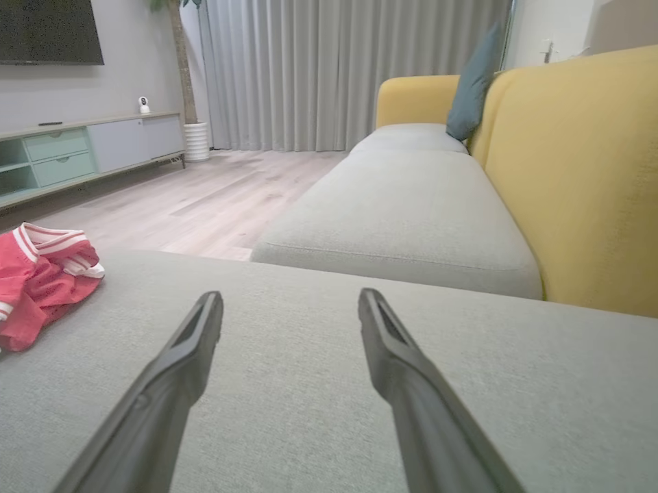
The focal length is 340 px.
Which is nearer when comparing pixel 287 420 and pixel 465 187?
pixel 287 420

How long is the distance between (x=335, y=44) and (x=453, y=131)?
223.1cm

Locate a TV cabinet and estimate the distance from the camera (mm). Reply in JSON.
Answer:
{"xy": [18, 165], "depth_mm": 1744}

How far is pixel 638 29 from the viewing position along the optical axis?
112.1 centimetres

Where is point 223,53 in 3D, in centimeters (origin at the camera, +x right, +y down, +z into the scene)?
(-118.2, -217.1, 380.4)

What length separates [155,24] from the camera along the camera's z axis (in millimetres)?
3062

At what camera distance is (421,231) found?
70.0cm

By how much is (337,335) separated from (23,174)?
241.6 cm

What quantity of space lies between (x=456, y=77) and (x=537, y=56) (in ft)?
1.819

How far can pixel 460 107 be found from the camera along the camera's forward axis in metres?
1.781

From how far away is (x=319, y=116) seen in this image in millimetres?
3828

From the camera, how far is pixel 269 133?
13.172 feet

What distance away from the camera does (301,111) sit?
3840 millimetres

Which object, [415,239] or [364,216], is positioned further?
[364,216]

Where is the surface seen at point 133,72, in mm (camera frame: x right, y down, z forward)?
(-1721, -1541, 2870)

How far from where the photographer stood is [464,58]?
132.13 inches

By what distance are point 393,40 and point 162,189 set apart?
2.576m

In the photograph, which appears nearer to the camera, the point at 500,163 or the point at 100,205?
the point at 500,163
